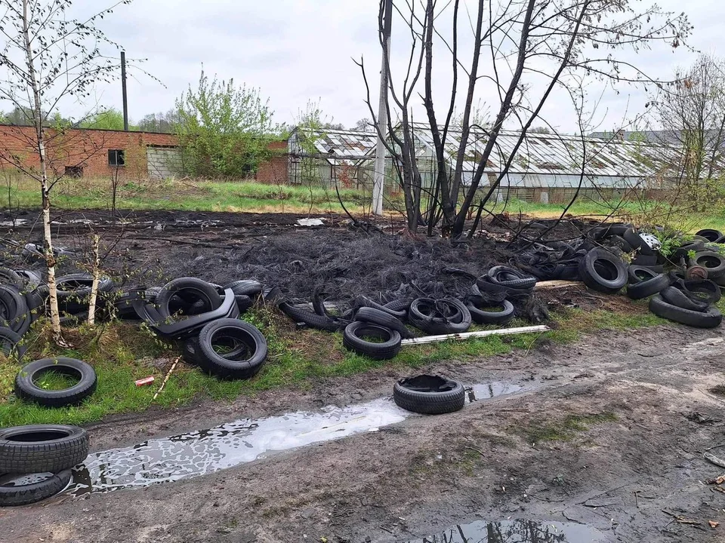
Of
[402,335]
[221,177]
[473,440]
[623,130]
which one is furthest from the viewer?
[221,177]

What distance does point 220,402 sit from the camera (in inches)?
210

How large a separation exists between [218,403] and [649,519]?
12.5 feet

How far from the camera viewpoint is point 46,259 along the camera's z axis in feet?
17.7

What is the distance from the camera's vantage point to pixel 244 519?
136 inches

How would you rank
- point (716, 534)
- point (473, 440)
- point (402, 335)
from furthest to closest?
point (402, 335) → point (473, 440) → point (716, 534)

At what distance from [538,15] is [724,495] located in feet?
31.5

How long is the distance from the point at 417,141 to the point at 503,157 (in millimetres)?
17423

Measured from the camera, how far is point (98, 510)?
352cm

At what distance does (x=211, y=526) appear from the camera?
3.35 metres

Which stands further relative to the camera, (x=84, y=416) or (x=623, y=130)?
(x=623, y=130)

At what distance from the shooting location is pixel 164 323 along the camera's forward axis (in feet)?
19.7

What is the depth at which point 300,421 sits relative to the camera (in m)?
5.11

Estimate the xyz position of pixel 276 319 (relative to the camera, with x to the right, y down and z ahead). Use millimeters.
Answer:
(-1169, 654, 7234)

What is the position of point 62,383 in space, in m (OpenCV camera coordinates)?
(-2.95, 1.10, 5.21)

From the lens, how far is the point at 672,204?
12023mm

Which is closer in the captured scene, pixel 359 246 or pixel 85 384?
pixel 85 384

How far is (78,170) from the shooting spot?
589 cm

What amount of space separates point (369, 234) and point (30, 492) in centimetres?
870

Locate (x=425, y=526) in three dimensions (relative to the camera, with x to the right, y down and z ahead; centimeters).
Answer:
(41, 166, 345)

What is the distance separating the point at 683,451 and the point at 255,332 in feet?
14.3

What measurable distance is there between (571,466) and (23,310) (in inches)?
224

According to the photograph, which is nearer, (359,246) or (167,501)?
(167,501)
